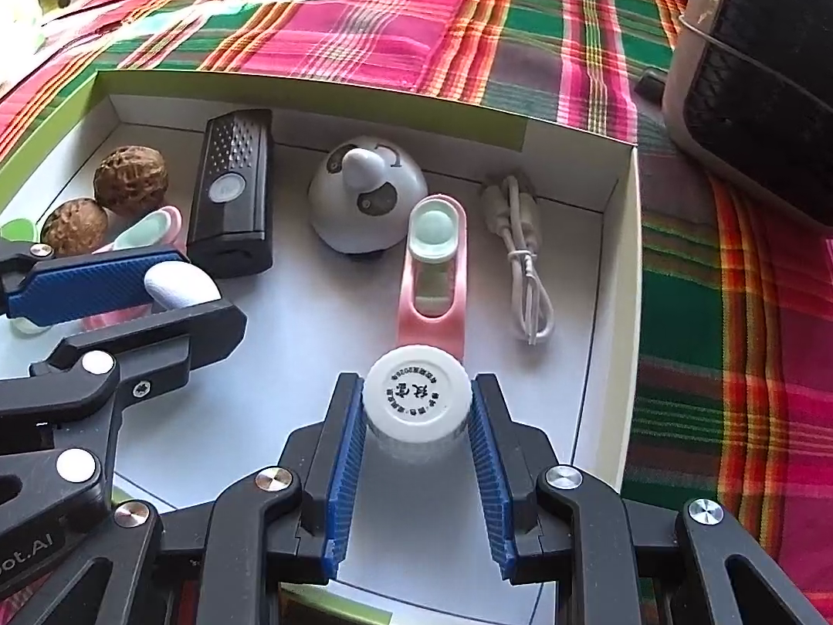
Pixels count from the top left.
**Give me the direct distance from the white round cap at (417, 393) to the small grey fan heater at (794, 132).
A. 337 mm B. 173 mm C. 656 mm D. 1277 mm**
B.

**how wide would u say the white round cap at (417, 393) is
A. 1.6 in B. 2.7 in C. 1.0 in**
C.

